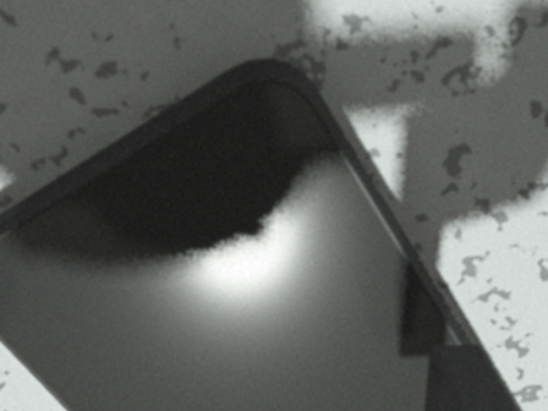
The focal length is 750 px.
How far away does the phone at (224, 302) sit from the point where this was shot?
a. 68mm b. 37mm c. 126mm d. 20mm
c
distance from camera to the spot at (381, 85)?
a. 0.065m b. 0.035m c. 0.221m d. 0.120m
d
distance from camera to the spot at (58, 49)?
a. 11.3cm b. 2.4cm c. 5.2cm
a
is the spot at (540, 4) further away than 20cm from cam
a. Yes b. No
b
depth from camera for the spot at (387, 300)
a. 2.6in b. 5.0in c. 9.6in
b
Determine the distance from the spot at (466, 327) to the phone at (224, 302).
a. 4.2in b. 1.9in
b
